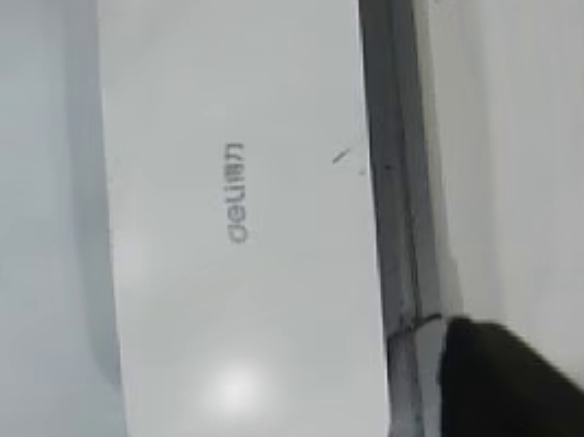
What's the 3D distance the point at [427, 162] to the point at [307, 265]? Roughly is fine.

It's about 2 in.

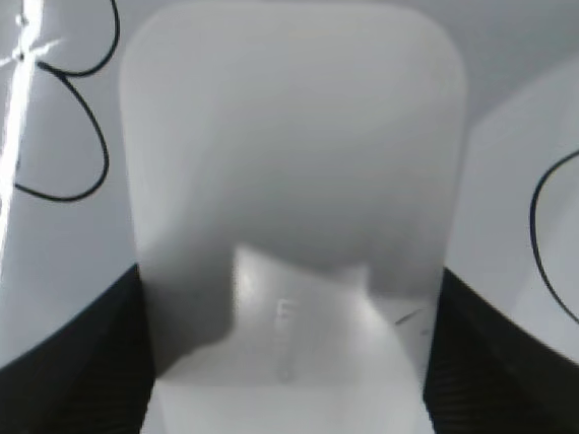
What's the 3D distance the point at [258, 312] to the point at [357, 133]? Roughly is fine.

It's about 2 in.

